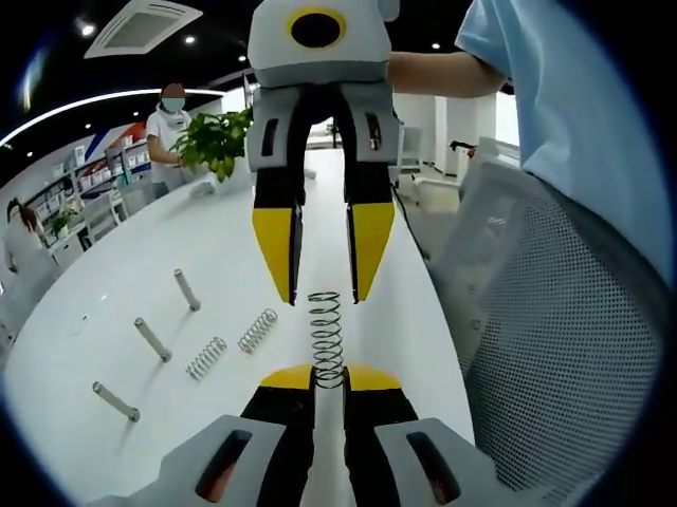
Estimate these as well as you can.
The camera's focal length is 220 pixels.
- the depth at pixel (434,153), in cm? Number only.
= 417.2
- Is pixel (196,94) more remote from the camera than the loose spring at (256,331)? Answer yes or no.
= yes
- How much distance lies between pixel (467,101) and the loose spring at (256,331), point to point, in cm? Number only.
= 500.2
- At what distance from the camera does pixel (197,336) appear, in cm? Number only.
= 20.8
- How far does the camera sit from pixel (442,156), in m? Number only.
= 3.757
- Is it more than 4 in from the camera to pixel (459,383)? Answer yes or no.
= yes
